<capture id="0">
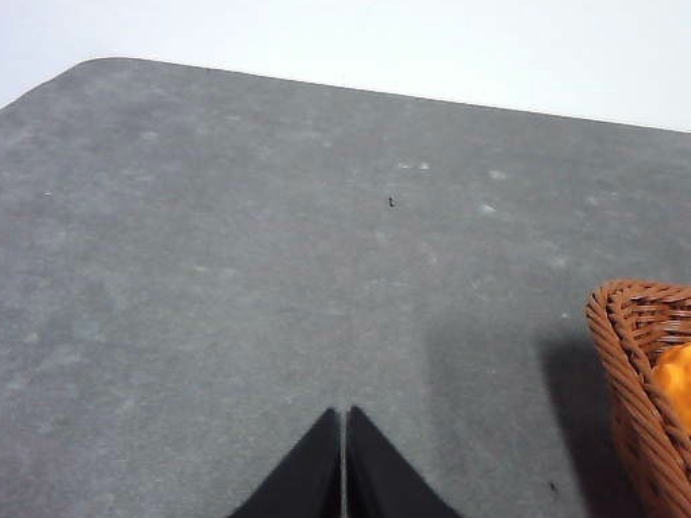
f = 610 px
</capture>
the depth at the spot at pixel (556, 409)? Somewhere near 30.8 cm.
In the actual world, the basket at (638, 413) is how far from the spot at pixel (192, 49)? They're about 63.7 cm apart.
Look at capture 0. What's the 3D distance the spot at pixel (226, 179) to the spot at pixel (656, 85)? Around 51.6 cm, point to point.
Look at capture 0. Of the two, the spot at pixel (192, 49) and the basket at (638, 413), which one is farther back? The farther one is the spot at pixel (192, 49).
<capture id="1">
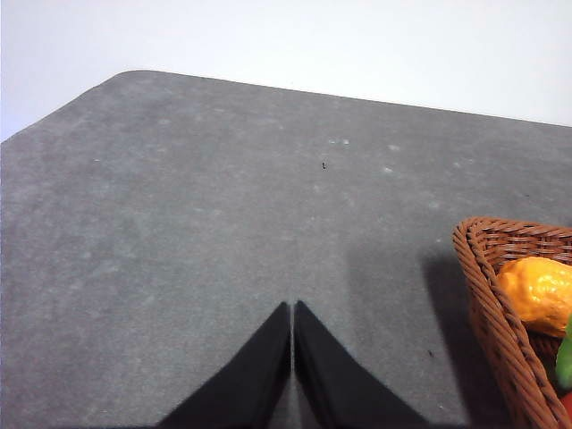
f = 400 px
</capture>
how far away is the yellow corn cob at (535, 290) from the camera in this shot Close to 25.0 cm.
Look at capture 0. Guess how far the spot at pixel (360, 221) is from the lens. Approximately 45.2 cm.
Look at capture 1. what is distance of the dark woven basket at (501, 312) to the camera Depth: 21.3 cm.
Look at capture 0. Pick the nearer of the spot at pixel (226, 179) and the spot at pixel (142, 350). Going with the spot at pixel (142, 350).
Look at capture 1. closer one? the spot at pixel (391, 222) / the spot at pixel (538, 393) The spot at pixel (538, 393).
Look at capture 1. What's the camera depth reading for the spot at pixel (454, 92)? Close to 70.9 cm.
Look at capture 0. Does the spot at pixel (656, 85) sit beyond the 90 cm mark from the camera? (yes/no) No
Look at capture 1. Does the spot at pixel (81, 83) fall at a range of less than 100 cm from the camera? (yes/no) Yes
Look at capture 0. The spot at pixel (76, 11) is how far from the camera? 69.8 cm, roughly.
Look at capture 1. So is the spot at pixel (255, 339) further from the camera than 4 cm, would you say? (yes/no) Yes
